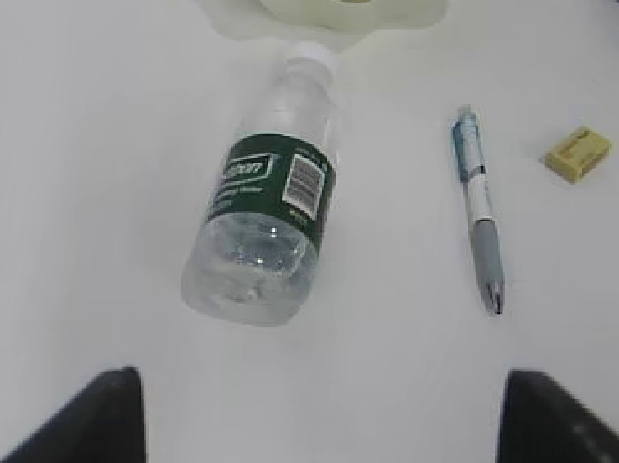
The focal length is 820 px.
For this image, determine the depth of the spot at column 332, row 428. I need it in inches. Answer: 14.5 in
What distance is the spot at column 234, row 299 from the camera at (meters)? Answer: 0.412 m
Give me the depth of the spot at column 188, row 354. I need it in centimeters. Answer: 39.2 cm
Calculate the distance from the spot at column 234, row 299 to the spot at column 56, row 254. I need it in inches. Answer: 3.9 in
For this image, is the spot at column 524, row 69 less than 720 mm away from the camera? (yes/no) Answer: yes
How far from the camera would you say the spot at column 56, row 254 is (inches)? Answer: 17.0 in
